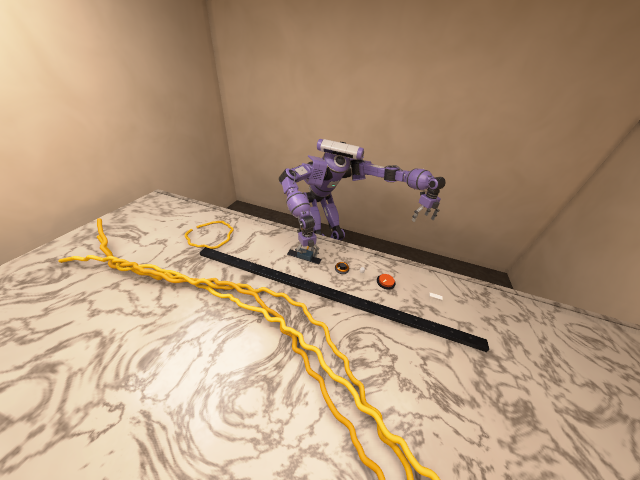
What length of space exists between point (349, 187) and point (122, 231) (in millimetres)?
2114

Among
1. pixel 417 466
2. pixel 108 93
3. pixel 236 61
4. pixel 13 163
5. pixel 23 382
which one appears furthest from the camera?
pixel 236 61

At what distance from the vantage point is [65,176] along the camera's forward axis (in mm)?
1540

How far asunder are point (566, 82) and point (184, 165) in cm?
329.4

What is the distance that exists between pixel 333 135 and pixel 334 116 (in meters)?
0.180

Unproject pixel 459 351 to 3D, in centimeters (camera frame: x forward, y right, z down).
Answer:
(108.3, 64.9, 51.8)

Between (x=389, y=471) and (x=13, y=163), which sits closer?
(x=389, y=471)

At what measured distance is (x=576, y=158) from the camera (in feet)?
6.310

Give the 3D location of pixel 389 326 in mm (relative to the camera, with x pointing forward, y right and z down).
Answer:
(1152, 344, 428)

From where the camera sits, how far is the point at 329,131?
2443 mm

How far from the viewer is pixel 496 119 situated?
1946 millimetres

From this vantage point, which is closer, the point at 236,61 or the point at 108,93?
the point at 108,93

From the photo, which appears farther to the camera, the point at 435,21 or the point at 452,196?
the point at 452,196

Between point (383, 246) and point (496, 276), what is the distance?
128.9 cm

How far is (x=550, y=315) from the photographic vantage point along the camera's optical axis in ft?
4.238

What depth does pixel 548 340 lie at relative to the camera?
46.00 inches

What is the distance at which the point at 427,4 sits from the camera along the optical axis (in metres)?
1.700

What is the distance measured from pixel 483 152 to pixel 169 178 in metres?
2.964

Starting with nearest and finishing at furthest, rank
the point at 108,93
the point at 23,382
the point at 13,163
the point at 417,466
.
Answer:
the point at 417,466 → the point at 23,382 → the point at 13,163 → the point at 108,93

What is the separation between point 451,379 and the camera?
3.225 feet

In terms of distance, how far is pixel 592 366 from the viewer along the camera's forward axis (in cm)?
108.2

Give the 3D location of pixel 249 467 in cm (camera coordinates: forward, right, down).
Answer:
(72.7, -22.0, 71.0)

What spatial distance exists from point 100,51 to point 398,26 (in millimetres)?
2122
